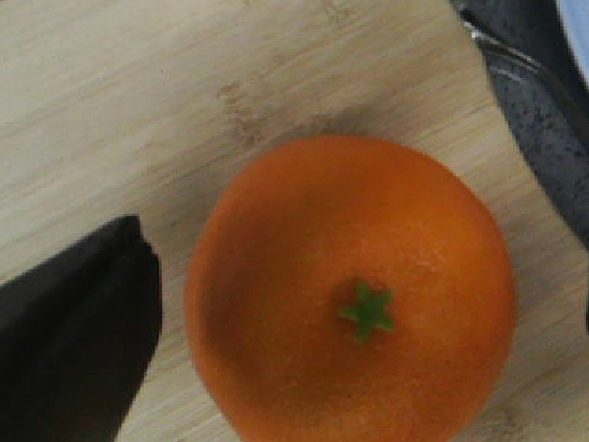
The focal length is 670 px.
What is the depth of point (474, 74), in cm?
19.9
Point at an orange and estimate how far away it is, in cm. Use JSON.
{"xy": [352, 293], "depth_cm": 12.7}
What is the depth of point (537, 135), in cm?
21.1
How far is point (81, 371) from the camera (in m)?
0.082
